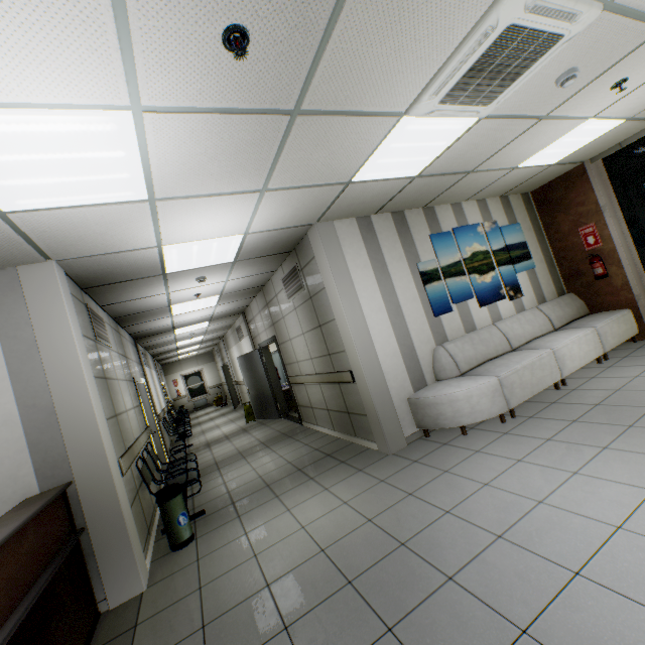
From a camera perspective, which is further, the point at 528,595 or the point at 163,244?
the point at 163,244

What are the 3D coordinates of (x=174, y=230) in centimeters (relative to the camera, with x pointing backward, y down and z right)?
(-338, -97, -155)

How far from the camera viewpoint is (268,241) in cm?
458

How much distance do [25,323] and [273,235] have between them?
2.81m

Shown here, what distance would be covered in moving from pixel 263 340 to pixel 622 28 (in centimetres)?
779

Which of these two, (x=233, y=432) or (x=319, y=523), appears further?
(x=233, y=432)

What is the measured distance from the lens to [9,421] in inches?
114

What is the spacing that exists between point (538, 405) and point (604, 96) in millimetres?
3660

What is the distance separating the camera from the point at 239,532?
11.6ft

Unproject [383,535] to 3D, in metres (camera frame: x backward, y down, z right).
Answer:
(-2.71, 1.79, 0.51)

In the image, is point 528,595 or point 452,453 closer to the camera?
point 528,595

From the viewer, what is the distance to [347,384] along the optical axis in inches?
194

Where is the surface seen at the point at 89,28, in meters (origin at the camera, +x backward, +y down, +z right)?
(-1.38, -1.26, -1.00)

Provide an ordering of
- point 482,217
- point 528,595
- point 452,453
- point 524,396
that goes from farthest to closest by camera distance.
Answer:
1. point 482,217
2. point 524,396
3. point 452,453
4. point 528,595

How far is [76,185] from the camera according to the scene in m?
2.28

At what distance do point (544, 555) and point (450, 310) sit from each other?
3600 mm

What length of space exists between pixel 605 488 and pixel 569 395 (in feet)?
7.33

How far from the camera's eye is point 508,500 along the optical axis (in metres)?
2.64

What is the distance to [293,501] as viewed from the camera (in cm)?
385

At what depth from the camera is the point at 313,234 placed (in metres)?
4.55

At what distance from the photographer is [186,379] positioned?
2005 centimetres

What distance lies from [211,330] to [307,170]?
30.6ft

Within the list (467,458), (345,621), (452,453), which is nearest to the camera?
(345,621)
